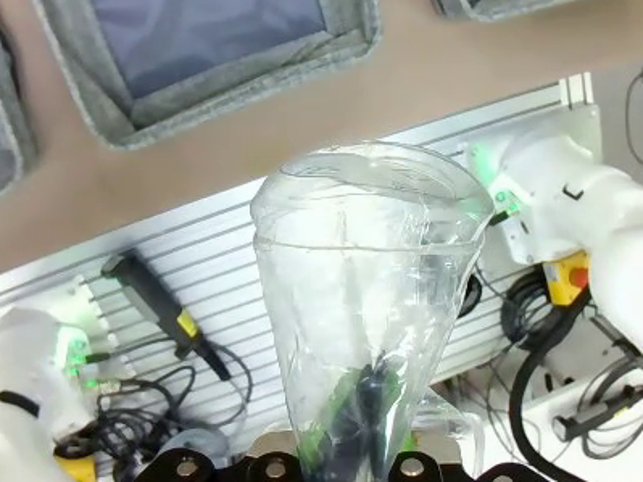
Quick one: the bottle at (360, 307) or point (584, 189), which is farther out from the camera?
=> Point (584, 189)
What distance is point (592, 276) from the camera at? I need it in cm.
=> 58.0 cm
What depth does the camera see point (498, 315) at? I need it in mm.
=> 981 mm
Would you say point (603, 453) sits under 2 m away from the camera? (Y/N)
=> Y
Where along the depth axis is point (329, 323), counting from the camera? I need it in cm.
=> 11.9 cm
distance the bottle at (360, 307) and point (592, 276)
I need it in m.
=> 0.541 m
